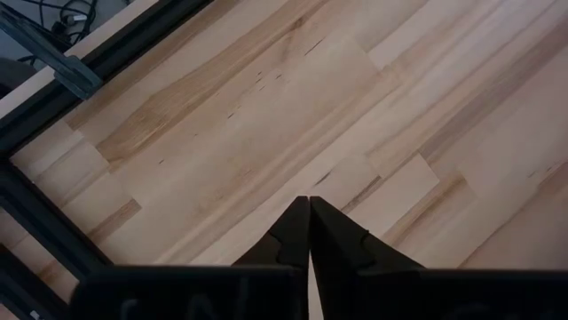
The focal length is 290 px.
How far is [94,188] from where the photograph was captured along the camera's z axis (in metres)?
0.275

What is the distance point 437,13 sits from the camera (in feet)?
1.047

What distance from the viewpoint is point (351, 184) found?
31.3 centimetres

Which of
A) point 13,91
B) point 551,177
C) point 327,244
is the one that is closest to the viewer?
point 327,244

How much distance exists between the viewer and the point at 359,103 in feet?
1.018

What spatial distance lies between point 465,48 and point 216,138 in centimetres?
29.7

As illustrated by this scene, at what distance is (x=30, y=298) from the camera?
255mm

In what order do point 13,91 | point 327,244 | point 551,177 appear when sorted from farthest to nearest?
point 551,177 → point 13,91 → point 327,244

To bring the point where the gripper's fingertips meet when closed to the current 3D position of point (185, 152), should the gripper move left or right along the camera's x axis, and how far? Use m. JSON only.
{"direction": "left", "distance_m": 0.111}

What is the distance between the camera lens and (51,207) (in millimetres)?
264

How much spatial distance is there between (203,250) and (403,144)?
243 mm

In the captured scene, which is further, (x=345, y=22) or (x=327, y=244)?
(x=345, y=22)

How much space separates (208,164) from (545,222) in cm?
40.9

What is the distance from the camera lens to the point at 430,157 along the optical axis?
32.5cm

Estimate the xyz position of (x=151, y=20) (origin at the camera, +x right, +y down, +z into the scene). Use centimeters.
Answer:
(-12.4, -13.2, 26.3)

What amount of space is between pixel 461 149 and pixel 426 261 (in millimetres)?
135

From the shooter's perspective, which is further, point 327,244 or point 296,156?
point 296,156

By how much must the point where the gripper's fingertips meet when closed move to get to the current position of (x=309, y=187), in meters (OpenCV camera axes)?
(0.015, 0.007, 0.196)

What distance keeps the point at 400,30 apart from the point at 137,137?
11.78 inches

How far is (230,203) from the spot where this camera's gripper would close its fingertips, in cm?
19.8

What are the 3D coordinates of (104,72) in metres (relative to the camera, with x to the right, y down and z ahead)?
(-0.165, -0.082, 0.259)

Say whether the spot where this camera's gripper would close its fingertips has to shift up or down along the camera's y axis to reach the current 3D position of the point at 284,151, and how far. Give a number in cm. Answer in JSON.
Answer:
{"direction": "up", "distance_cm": 3.0}

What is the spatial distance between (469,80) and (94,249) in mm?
436

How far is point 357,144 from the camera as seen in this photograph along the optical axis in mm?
312

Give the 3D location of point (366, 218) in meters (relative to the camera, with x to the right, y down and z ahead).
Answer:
(0.088, 0.061, 0.317)

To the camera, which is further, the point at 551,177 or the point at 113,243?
the point at 551,177

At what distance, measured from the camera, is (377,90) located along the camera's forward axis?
0.313 m
